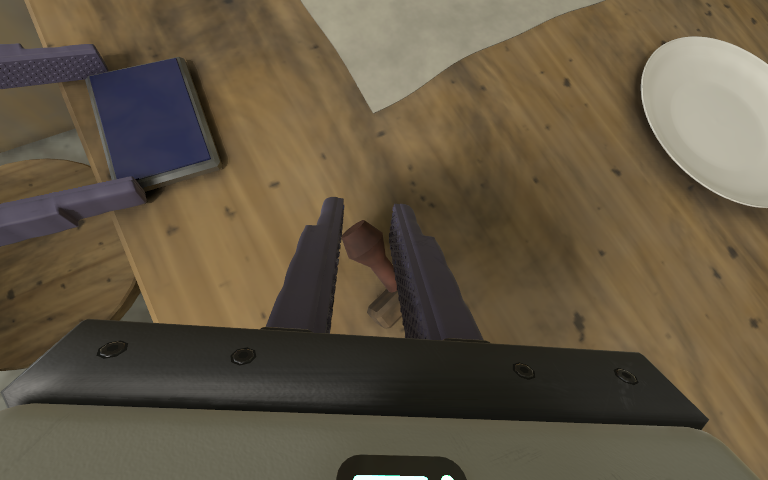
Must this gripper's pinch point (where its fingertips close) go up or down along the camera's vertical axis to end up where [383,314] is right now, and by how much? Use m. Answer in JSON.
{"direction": "down", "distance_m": 0.063}

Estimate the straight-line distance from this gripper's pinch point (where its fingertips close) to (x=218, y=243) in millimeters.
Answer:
130

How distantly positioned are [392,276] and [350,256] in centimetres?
3.4

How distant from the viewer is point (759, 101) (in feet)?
1.24

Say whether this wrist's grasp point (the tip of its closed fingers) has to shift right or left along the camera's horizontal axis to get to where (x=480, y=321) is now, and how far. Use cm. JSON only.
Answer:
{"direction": "right", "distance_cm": 8.6}

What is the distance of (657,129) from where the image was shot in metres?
0.34

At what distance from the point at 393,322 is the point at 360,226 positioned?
2.79 inches

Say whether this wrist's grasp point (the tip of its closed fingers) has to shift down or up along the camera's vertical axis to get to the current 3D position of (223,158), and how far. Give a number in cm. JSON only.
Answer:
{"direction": "up", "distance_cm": 5.5}

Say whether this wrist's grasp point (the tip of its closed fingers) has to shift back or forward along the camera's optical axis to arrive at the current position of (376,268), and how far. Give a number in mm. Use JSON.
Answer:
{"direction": "forward", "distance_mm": 36}

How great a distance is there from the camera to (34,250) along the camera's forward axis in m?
0.51

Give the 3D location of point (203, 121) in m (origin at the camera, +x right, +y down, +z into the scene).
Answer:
(-0.145, -0.095, 0.280)

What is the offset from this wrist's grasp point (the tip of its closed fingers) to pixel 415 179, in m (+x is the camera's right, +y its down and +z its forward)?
(0.038, -0.040, 0.095)

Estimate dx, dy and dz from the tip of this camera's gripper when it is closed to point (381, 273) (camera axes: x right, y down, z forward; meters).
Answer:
(0.008, 0.036, 0.037)

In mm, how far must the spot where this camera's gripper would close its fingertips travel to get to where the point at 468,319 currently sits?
113

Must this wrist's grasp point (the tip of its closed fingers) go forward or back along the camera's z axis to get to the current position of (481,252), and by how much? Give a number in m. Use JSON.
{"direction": "forward", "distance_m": 0.084}

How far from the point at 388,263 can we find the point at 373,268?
1.1 cm

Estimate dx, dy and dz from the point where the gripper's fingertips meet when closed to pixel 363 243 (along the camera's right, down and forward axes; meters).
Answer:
(-0.004, 0.015, 0.023)

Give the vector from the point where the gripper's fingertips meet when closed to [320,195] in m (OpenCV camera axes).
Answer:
(-0.042, -0.024, 0.079)

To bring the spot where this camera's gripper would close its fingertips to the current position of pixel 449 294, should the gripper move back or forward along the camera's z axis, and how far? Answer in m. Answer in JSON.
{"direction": "back", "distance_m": 0.088}

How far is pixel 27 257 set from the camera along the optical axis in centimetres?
50.8
